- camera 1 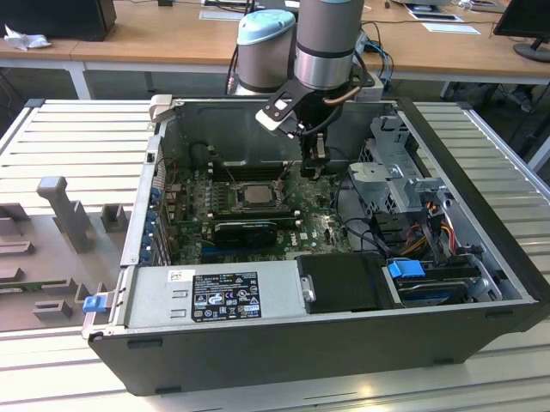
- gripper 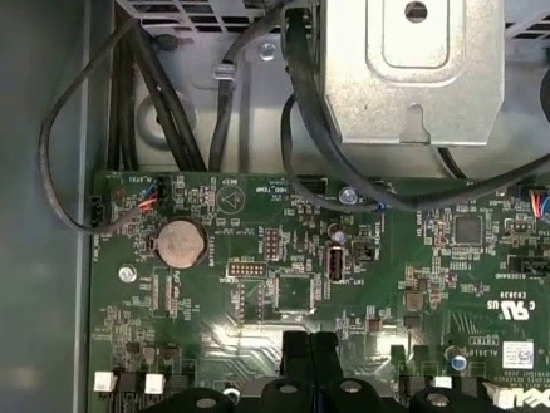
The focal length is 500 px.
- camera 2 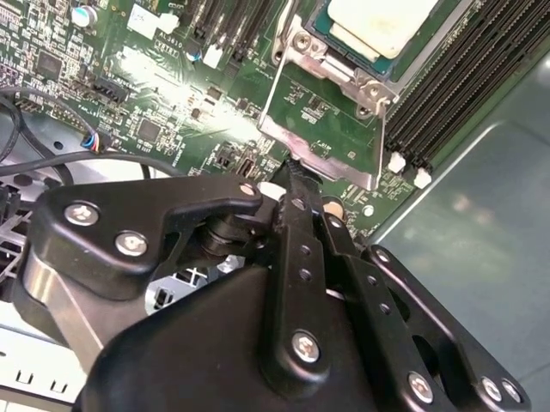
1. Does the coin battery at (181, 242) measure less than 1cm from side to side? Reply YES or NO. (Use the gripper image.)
NO.
